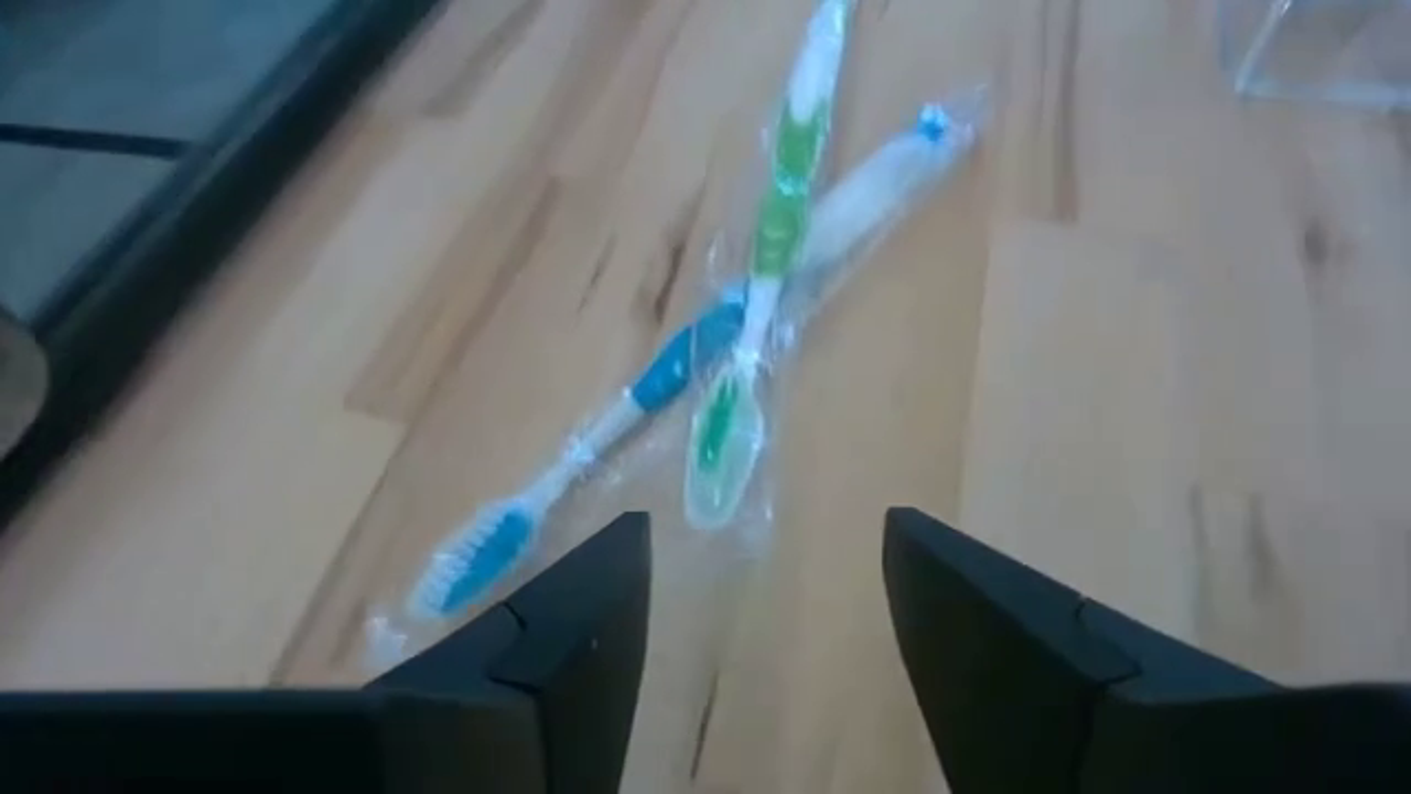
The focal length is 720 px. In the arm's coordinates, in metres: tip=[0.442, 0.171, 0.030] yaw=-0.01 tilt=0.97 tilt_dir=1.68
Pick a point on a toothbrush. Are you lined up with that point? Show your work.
Toothbrush: at (728, 422)
Going straight down, the gripper lands at: (796, 612)
Gap right in the image ≈ -0.008 m
Gap up in the image ≈ 0.028 m
Image right, in the arm's axes = (cos(yaw), sin(yaw)) = (cos(-0.01), sin(-0.01)) = (1.000, -0.010)
Image up, in the arm's axes = (-sin(yaw), cos(yaw)) = (0.010, 1.000)
Move = gap right × image right + gap up × image up = -0.008 × (1.000, -0.010) + 0.028 × (0.010, 1.000) = (-0.008, 0.028) m
New position = tip + move = (0.442, 0.171) + (-0.008, 0.028) = (0.434, 0.199) m
Length of the move = √((-0.008)² + 0.028²) = 0.029 m
Lined up (within 0.02 m)? 0.029 ≥ 0.02, so no
